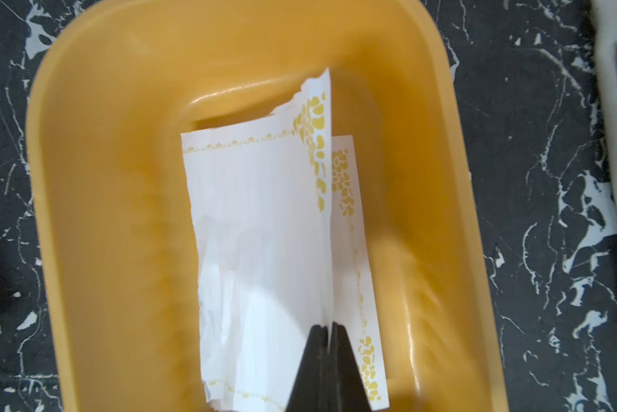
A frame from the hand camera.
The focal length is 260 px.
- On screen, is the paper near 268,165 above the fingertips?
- yep
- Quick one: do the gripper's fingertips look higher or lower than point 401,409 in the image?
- higher
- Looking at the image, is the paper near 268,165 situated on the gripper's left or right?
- left
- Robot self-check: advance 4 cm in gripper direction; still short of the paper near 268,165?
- yep
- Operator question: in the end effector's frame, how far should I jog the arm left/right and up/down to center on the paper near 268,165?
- 3.5 cm left, then 3.5 cm up
